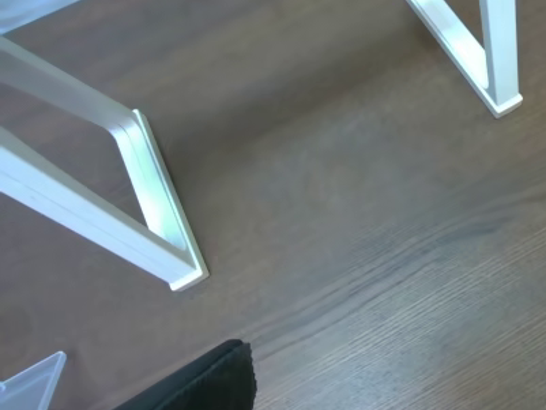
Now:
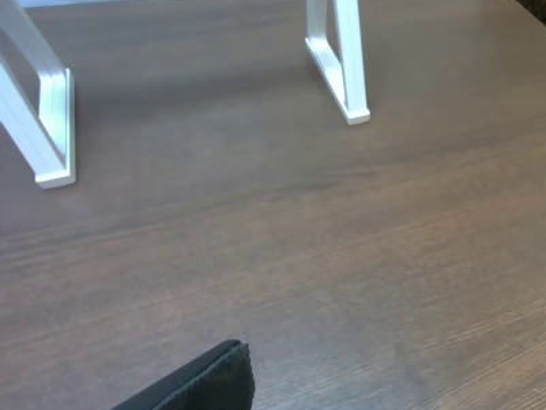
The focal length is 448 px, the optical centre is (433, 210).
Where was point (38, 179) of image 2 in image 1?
[173, 287]
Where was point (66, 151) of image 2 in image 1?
[186, 244]
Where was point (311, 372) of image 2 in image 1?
out of view
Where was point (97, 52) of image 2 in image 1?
[154, 67]
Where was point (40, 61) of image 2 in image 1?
[106, 119]
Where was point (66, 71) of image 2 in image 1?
[135, 115]
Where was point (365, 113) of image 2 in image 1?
[517, 100]
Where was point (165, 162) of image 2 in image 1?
[295, 226]
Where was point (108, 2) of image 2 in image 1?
out of view
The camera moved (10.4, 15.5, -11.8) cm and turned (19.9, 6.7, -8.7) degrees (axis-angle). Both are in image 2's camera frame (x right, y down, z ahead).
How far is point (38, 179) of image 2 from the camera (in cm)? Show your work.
Same point in image 1: (173, 287)
Lens distortion: small
Corrected for the turn = (173, 287) rotated by (-19.9, -6.7, 8.7) degrees = (35, 423)
Shift in y = 423 - 179 = 244 px
Pixels from centre = 423 - 210 = 213 px
Depth = (focal length × move down - pixels from centre × move ahead) / shift = (448 × 15.5 - 213 × (-11.8)) / 244 = (6944 - (-2513.4)) / 244 = 9457.4 / 244 = 38.8 cm
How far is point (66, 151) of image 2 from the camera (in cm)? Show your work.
Same point in image 1: (186, 244)
Lens distortion: small
Corrected for the turn = (186, 244) rotated by (-19.9, -6.7, 8.7) degrees = (73, 370)
Shift in y = 370 - 151 = 219 px
Pixels from centre = 370 - 210 = 160 px
Depth = (focal length × move down - pixels from centre × move ahead) / shift = (448 × 15.5 - 160 × (-11.8)) / 219 = (6944 - (-1888)) / 219 = 8832 / 219 = 40.3 cm
